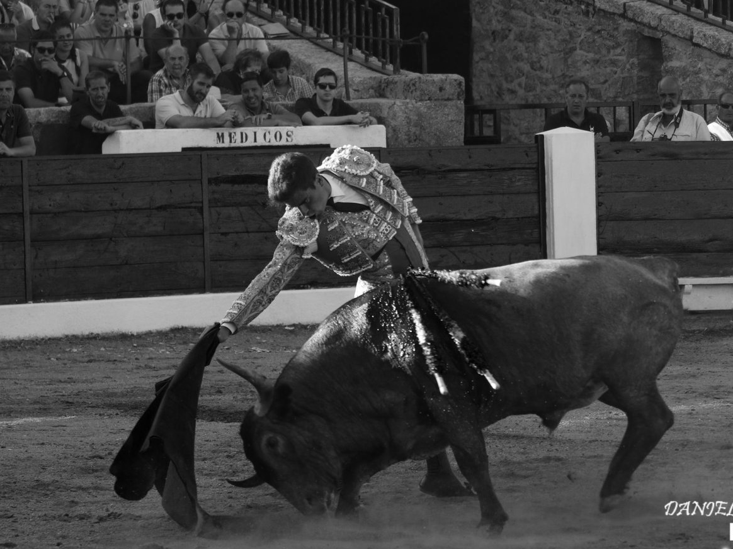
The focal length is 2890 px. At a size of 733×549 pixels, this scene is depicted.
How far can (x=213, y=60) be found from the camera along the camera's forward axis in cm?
2024

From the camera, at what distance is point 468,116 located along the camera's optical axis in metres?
22.6

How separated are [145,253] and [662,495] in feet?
29.8

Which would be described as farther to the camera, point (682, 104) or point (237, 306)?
point (682, 104)

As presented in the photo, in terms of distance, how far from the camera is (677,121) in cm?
1934

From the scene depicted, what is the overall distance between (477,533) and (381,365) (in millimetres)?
570

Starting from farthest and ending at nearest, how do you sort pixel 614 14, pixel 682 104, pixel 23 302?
pixel 614 14, pixel 682 104, pixel 23 302

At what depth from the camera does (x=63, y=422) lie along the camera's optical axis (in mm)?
12368

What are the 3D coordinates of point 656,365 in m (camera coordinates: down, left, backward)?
(0.28, -0.90, -8.92)

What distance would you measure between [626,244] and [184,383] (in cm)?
1051

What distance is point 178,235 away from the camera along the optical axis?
18091mm

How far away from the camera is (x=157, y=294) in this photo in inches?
710

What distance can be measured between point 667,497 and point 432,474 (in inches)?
33.2

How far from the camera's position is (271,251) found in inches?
723

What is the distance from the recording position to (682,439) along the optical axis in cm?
1093

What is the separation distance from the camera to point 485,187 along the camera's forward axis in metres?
19.0

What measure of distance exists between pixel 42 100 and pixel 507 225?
124 inches

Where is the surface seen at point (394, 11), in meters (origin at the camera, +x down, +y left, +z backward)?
(-2.01, -0.21, -21.98)

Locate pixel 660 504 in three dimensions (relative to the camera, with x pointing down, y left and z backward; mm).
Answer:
(716, -917, -9001)

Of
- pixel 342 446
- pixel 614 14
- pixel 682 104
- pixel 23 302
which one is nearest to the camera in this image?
pixel 342 446

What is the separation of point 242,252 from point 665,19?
762 centimetres

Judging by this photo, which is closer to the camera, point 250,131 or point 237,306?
point 237,306

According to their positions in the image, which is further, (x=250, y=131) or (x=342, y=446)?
(x=250, y=131)
